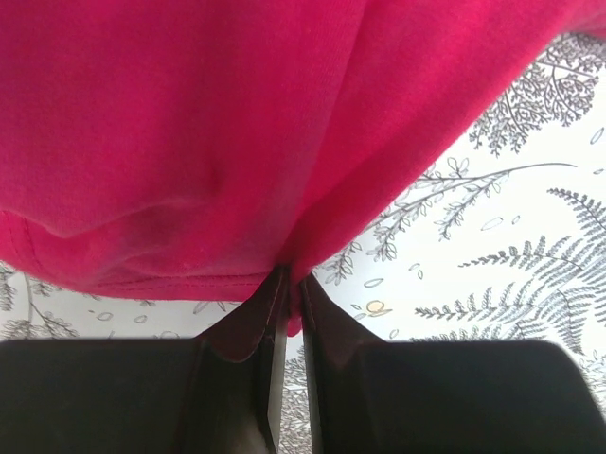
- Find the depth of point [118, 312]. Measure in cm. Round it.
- 16 cm.
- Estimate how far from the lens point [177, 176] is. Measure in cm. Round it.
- 12 cm.
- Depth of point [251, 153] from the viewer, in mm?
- 119 mm.
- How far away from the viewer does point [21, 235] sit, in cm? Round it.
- 13 cm.
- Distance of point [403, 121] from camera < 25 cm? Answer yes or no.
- Yes.
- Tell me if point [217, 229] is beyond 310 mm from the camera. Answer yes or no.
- No.
